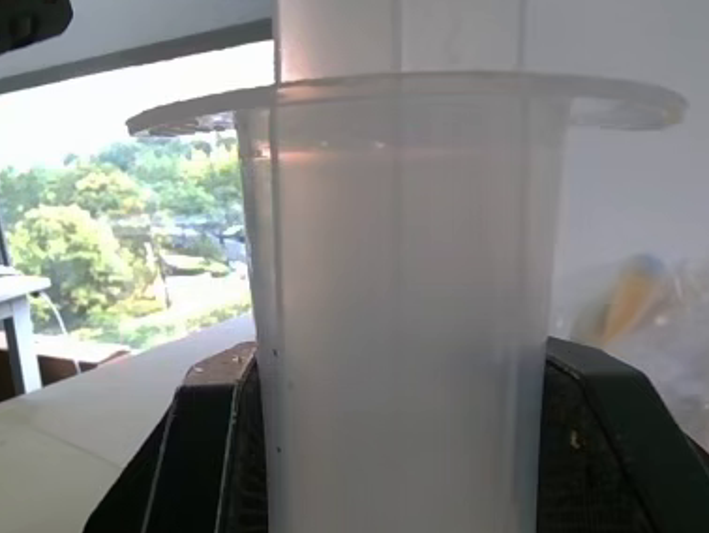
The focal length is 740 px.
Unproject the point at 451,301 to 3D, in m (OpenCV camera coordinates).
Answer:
(0.010, 0.004, 0.077)

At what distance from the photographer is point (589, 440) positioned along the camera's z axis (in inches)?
2.84

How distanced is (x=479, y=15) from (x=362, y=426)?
0.04 metres

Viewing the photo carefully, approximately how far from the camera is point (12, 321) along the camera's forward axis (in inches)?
48.26

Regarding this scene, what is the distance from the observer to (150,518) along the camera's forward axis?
0.06 m

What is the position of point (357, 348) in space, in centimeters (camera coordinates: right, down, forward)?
(0.0, 0.9, 7.8)

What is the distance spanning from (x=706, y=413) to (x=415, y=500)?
32.3 centimetres

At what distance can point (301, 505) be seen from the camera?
8.2 centimetres

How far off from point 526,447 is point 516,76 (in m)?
0.04

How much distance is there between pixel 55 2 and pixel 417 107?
2.89 inches

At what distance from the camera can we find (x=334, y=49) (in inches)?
3.22

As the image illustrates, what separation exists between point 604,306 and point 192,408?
0.41 metres

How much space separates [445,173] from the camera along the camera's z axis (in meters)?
0.08

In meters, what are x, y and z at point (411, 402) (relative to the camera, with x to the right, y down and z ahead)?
(0.006, 0.014, 0.078)

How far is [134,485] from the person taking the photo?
6.6cm

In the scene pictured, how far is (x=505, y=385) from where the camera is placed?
7.9 cm

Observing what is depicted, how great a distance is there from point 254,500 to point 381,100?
4.3 cm

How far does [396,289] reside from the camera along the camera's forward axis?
0.08 m
